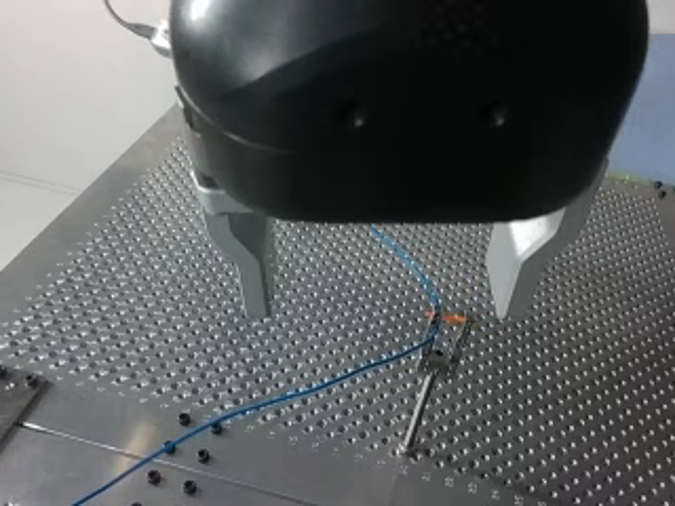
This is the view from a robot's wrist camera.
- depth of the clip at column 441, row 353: 49.6cm.
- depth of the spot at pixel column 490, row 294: 76.0cm.
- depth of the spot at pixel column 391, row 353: 66.3cm.
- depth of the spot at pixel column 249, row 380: 60.8cm.
